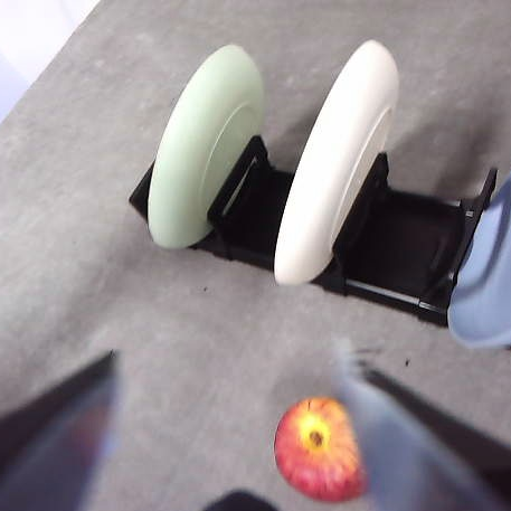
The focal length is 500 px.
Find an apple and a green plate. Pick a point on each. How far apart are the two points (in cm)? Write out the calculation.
Apple: pixel (318, 447), depth ~ 35.6 cm
Green plate: pixel (201, 145), depth ~ 41.9 cm
Gap in the image plane ~ 24.4 cm
Depth gap = 41.9 - 35.6 = 6.3 cm
Distance = sqrt(gap in the image plane**2 + depth gap**2) = sqrt(24.4**2 + 6.3**2) = 25.2 cm
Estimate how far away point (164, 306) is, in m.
0.546
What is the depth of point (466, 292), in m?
0.405
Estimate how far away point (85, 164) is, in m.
0.732
